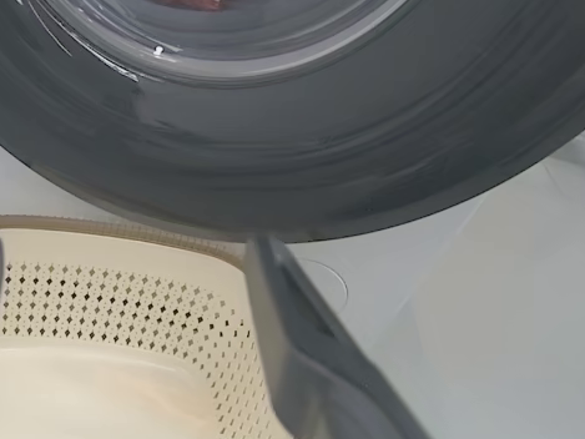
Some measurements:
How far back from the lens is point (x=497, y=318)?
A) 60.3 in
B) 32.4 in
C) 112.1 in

B

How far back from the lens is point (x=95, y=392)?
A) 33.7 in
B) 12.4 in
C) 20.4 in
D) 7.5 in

C

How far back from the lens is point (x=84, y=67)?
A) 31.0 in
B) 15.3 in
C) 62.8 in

B

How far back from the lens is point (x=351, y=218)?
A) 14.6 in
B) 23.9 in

A

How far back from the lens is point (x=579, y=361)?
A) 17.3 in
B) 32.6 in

B

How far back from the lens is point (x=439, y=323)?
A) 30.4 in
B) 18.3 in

A

